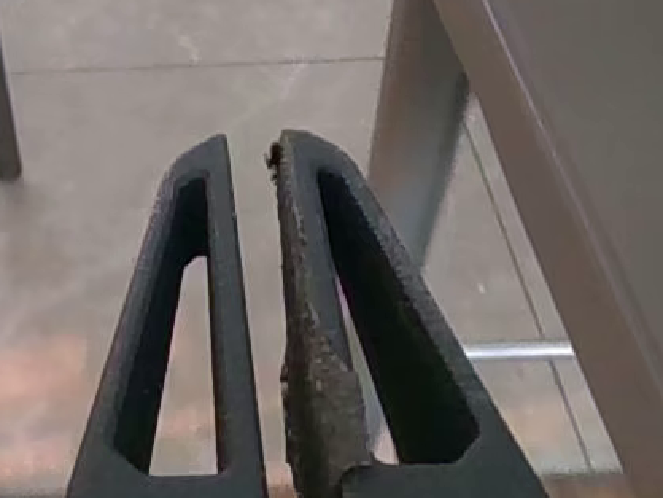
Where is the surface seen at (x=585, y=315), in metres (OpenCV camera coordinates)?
(0.066, 0.018, 0.290)

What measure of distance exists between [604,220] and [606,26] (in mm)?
98

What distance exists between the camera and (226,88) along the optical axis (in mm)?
1219

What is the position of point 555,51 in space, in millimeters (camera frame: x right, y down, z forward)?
(71, -64, 347)

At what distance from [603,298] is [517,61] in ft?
0.32

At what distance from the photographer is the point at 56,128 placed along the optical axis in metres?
1.15

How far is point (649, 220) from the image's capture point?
0.949 ft

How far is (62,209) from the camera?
1060mm

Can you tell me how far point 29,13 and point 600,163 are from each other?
1.14m

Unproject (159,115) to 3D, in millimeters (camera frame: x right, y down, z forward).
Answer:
(-201, -154, 1174)

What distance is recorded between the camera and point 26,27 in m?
1.28

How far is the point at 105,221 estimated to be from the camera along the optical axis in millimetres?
1052

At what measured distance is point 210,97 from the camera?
1.20 meters

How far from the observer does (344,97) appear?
1.22 meters

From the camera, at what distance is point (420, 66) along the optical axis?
1.710 feet
